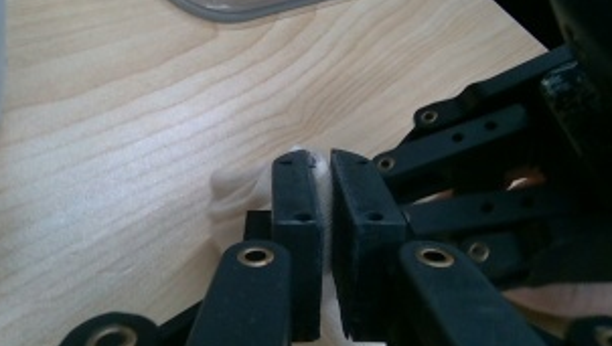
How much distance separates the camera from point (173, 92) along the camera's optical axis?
7.27 inches

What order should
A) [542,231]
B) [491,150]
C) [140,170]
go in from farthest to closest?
[140,170]
[491,150]
[542,231]

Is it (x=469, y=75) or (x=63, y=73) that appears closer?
(x=63, y=73)

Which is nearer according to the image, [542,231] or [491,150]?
[542,231]

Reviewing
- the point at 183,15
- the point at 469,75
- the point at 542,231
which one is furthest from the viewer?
the point at 469,75

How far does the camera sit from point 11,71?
0.152 metres

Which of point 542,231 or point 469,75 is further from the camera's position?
point 469,75

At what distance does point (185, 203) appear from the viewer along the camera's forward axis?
0.525 feet

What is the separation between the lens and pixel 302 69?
237mm

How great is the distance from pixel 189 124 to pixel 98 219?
0.057 meters

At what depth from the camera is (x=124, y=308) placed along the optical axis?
13.1cm

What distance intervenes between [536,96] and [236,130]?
0.114 m

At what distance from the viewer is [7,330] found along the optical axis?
4.46 inches

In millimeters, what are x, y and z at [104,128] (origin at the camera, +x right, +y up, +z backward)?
(-76, 17, -159)

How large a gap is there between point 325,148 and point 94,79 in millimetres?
107

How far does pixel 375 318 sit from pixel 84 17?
17.8 centimetres

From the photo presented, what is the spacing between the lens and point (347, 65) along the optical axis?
25.9 cm

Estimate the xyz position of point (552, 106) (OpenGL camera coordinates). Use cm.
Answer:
(6.8, 1.9, -12.5)

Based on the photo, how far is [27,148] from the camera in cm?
14.1

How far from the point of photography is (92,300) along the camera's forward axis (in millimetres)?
128

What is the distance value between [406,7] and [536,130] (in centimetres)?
23.7

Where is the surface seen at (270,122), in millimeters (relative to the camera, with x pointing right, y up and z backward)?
(-17, 24, -204)

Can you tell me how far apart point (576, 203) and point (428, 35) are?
0.244 meters
